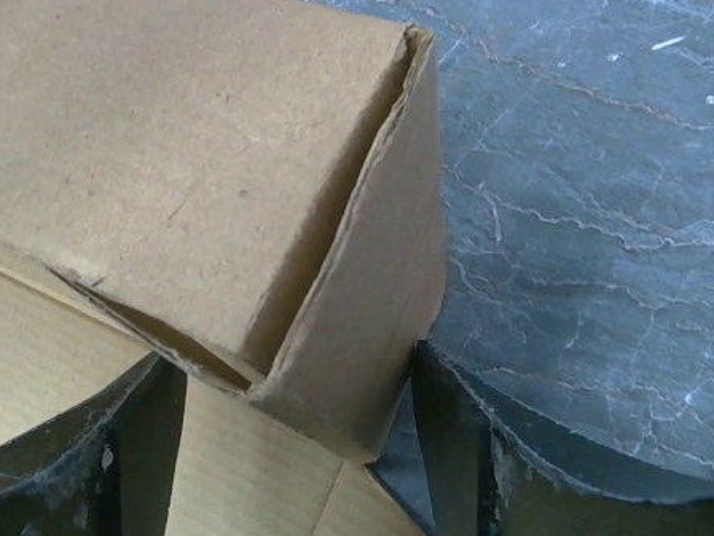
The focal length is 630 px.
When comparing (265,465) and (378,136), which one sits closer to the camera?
(378,136)

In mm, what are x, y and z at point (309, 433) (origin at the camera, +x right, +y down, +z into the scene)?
(-9, 31, 115)

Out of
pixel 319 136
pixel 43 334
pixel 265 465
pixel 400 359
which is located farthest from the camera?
pixel 43 334

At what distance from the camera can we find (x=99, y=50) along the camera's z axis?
0.091 meters

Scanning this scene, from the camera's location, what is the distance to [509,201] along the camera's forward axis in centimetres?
16.6

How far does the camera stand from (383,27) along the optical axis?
0.274 feet

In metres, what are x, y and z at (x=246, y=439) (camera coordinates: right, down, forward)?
(-0.029, 0.046, 0.163)

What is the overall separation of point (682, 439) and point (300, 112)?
0.388 ft

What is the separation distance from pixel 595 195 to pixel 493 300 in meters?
0.037

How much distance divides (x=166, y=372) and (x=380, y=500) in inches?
2.48

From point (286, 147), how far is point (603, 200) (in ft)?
0.353

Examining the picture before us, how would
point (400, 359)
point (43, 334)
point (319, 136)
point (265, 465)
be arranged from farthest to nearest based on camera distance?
1. point (43, 334)
2. point (265, 465)
3. point (400, 359)
4. point (319, 136)

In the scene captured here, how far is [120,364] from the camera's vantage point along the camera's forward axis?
0.176 meters

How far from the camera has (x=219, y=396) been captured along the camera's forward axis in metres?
0.167

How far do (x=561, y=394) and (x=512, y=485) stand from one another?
7.6 centimetres

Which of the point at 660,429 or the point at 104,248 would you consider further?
the point at 660,429

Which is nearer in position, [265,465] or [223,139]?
[223,139]

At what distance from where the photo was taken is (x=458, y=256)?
0.166 m

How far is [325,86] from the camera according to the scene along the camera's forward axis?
0.269 ft

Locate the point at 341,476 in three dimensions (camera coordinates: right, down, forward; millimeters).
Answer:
(-4, 52, 156)

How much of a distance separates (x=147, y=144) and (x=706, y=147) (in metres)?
0.137

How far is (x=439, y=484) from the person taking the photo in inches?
4.87

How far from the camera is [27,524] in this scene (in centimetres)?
6.2
